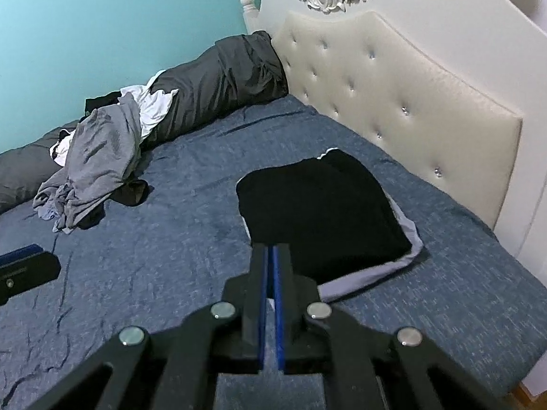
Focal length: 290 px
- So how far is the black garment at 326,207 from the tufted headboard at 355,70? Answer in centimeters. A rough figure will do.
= 36
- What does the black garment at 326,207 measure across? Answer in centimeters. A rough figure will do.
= 22
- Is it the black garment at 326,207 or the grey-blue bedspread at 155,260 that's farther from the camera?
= grey-blue bedspread
